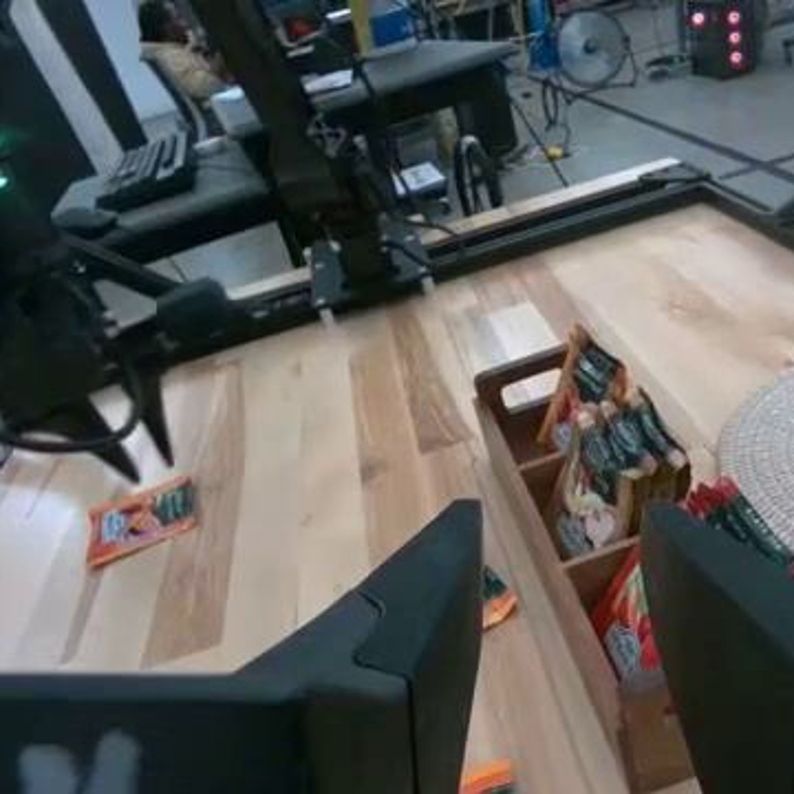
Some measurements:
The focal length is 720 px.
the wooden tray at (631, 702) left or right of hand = right
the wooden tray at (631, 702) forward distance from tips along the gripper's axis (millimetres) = 100
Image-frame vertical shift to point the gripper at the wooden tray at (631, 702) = down
